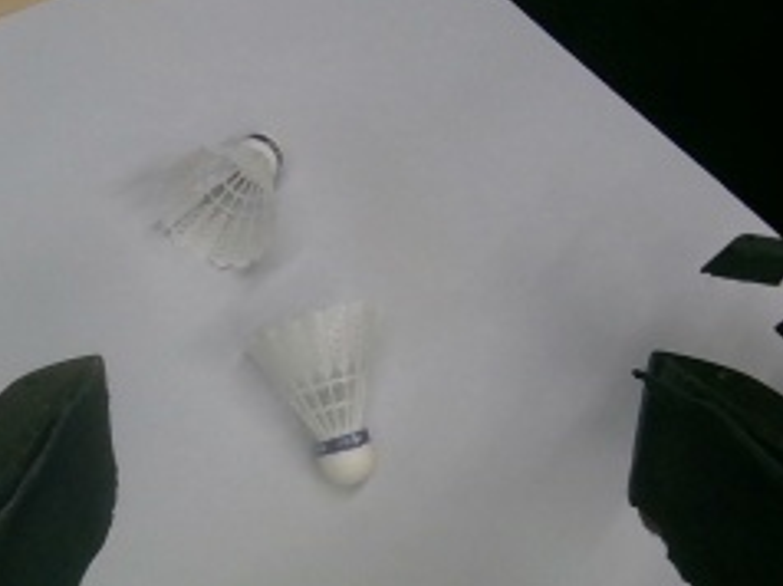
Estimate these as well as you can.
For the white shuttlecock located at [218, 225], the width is 52 mm.
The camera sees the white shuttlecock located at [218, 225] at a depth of 374 mm.
